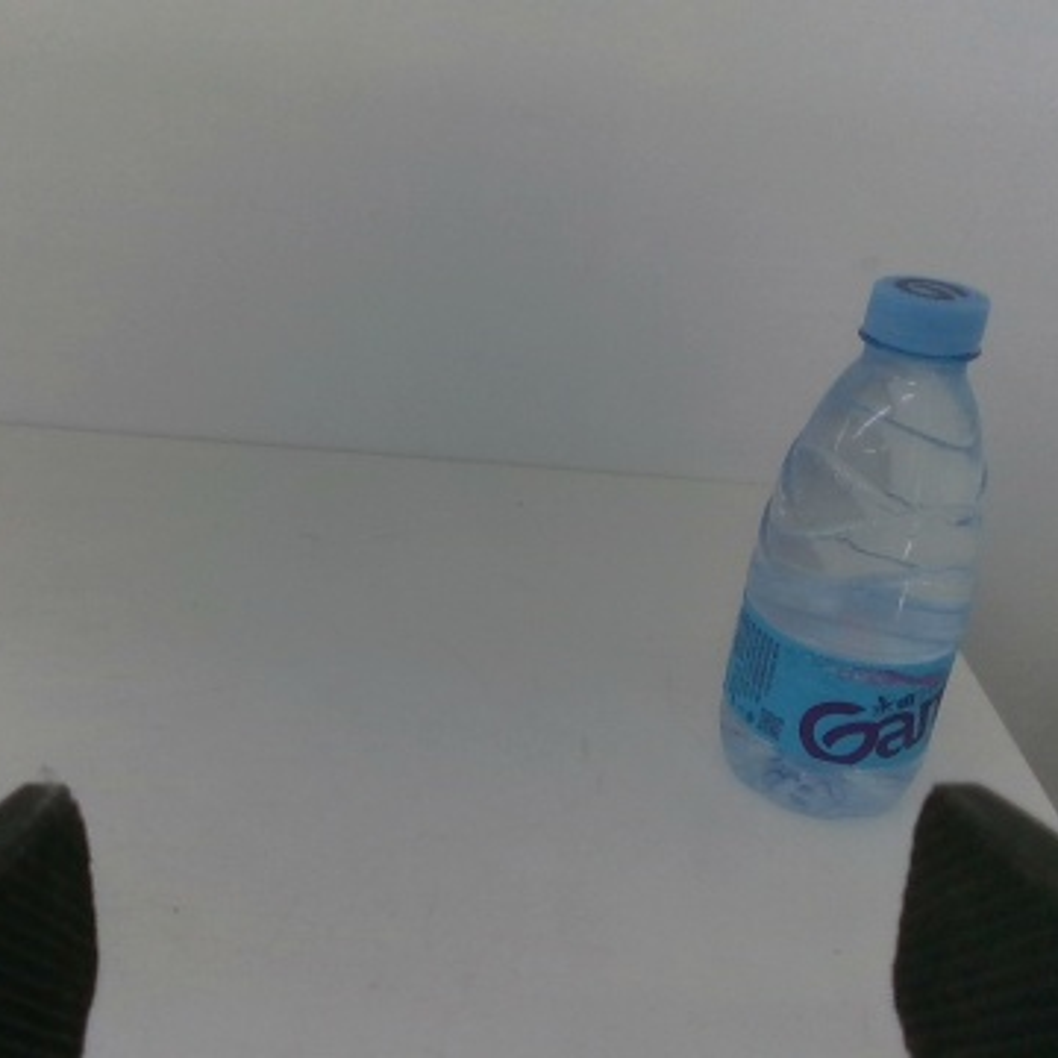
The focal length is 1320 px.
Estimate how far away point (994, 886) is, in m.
0.101
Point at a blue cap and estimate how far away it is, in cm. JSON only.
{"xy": [930, 312], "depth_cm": 34.2}
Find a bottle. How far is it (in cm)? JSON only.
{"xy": [862, 568], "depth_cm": 37.3}
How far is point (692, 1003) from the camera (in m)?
0.345
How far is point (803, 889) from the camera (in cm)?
38.9
